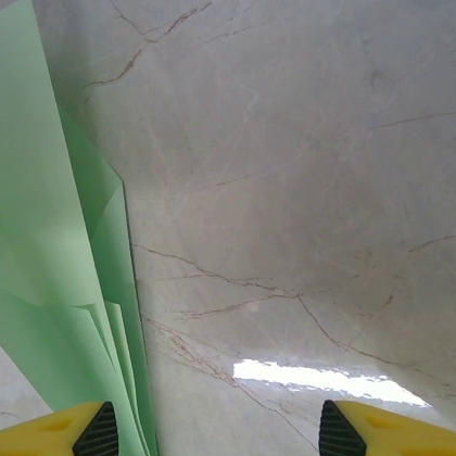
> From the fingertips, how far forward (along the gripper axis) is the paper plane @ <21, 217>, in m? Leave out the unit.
0.083
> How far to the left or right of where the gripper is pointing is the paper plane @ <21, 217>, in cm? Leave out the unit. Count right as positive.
-7.4
